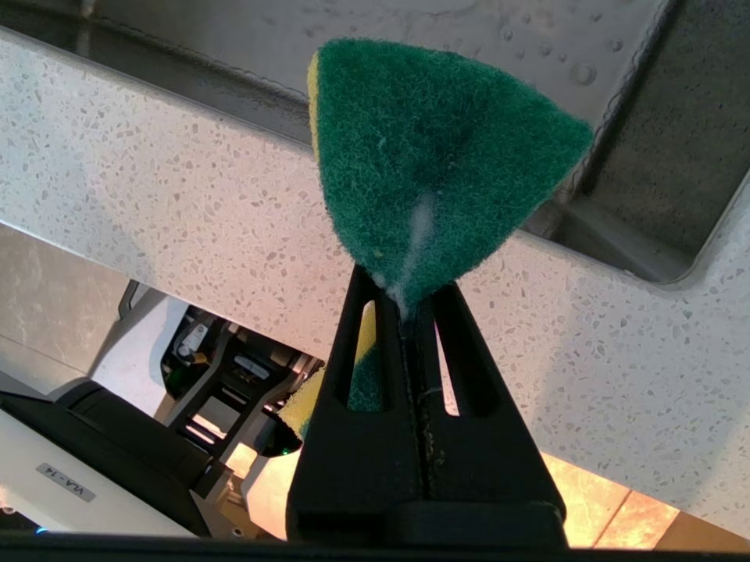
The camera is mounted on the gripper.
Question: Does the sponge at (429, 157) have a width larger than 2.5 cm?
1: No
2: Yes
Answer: 2

